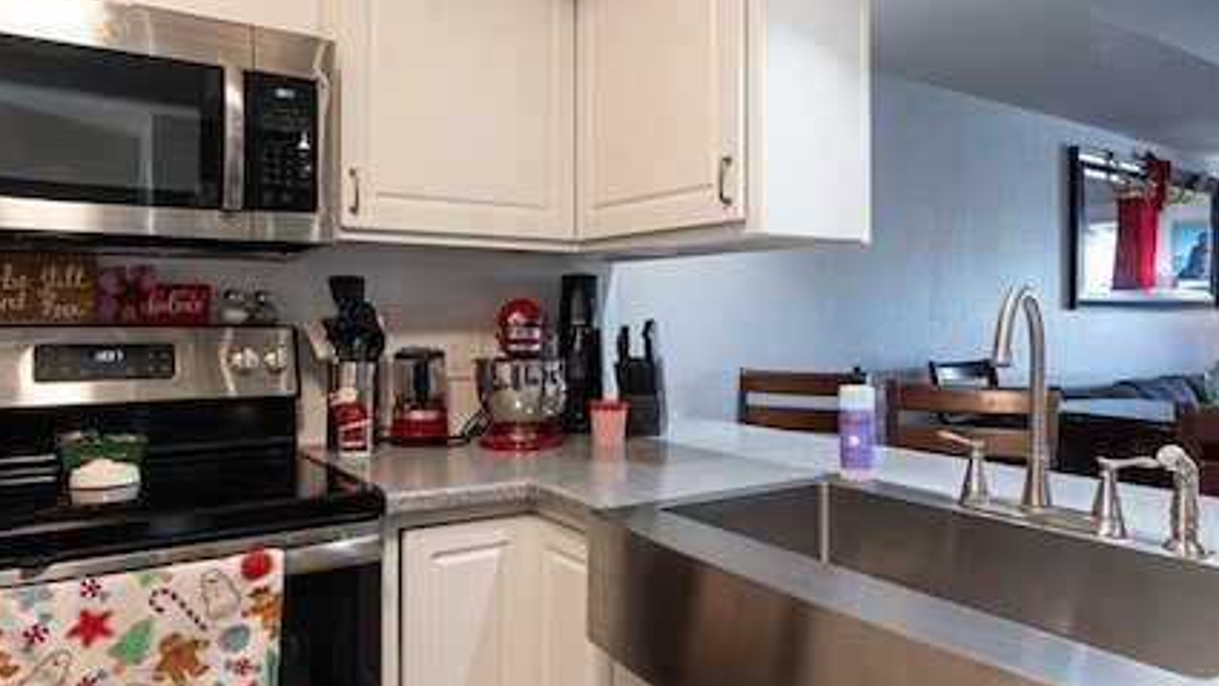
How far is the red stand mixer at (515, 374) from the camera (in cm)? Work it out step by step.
Opposite edges: (521, 298), (521, 451)
True size ~ 36.6 cm
Size in pixels = 451 - 298 = 153 px
Focal length ~ 820 px
Distance = focal length * true size / size in pixels = 820 * 36.6 / 153 = 196.2 cm
